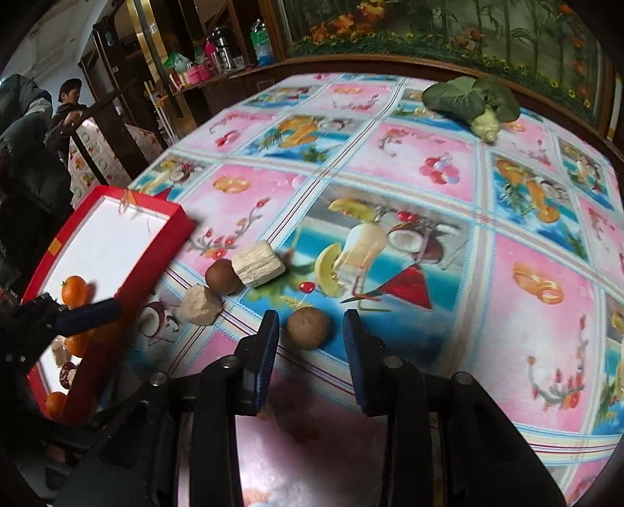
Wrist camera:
### Depth of pixel (x=282, y=403) from the viewer?
10.7cm

### If I'm looking through this camera, how far away is pixel (x=211, y=351)?
13.0cm

### Depth of pixel (x=141, y=257) from the viewer?
15.2cm

### Which is farther out, pixel (x=183, y=95) or pixel (x=417, y=346)?
Pixel (x=183, y=95)

